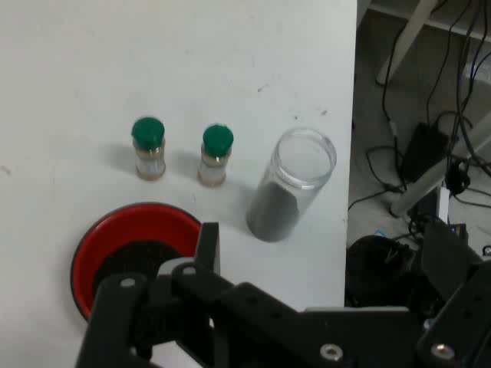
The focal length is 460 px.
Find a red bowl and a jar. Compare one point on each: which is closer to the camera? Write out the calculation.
Red bowl: at (166, 224), depth ~ 54.6 cm
Jar: at (302, 164), depth ~ 46.3 cm
Depths: 46.3 < 54.6
Answer: jar
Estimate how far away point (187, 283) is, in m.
0.132
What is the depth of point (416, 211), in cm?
129.2
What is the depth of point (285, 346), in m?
0.096
